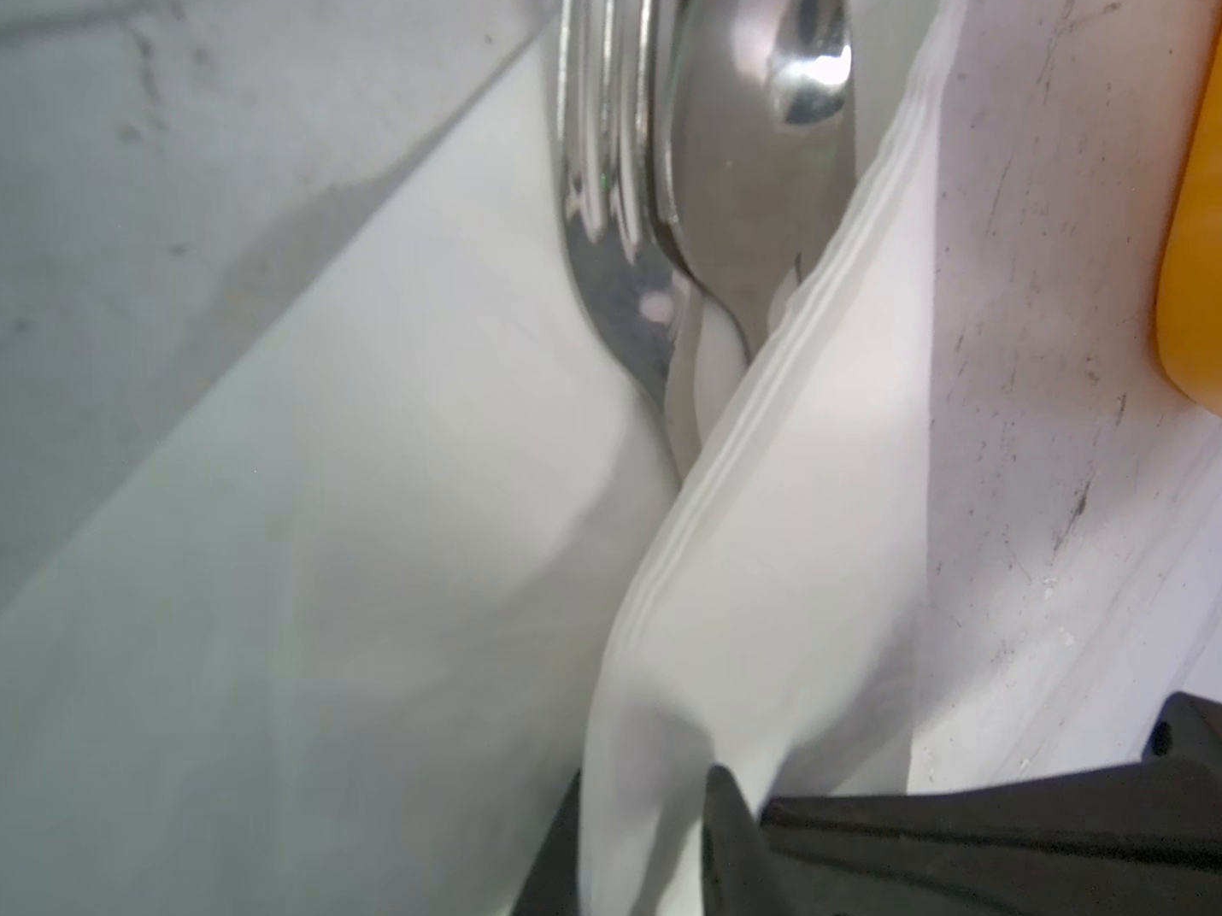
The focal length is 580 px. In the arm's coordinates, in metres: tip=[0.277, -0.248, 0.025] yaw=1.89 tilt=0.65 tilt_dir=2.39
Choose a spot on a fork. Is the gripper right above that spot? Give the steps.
Fork: at (601, 128)
Spot straight below the gripper: (655, 806)
Error right in the image ≈ -0.006 m
Error up in the image ≈ 0.096 m
Image right, in the arm's axes = (cos(yaw), sin(yaw)) = (cos(1.89), sin(1.89)) = (-0.314, 0.949)
Image up, in the arm's axes = (-sin(yaw), cos(yaw)) = (-0.949, -0.314)
Move = error right × image right + error up × image up = -0.006 × (-0.314, 0.949) + 0.096 × (-0.949, -0.314) = (-0.089, -0.036) m
Goal = tip + move = (0.277, -0.248) + (-0.089, -0.036) = (0.188, -0.284) m
Distance to move = √((-0.089)² + (-0.036)²) = 0.096 m
Lined up (within 0.02 m)? 0.096 ≥ 0.02, so no
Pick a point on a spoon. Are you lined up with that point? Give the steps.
Spoon: at (750, 145)
Spot straight below the gripper: (655, 806)
Error right in the image ≈ 0.017 m
Error up in the image ≈ 0.096 m
Image right, in the arm's axes = (cos(yaw), sin(yaw)) = (cos(1.89), sin(1.89)) = (-0.314, 0.949)
Image up, in the arm's axes = (-sin(yaw), cos(yaw)) = (-0.949, -0.314)
Move = error right × image right + error up × image up = 0.017 × (-0.314, 0.949) + 0.096 × (-0.949, -0.314) = (-0.096, -0.014) m
Goal = tip + move = (0.277, -0.248) + (-0.096, -0.014) = (0.181, -0.262) m
Distance to move = √((-0.096)² + (-0.014)²) = 0.097 m
Lined up (within 0.02 m)? 0.097 ≥ 0.02, so no
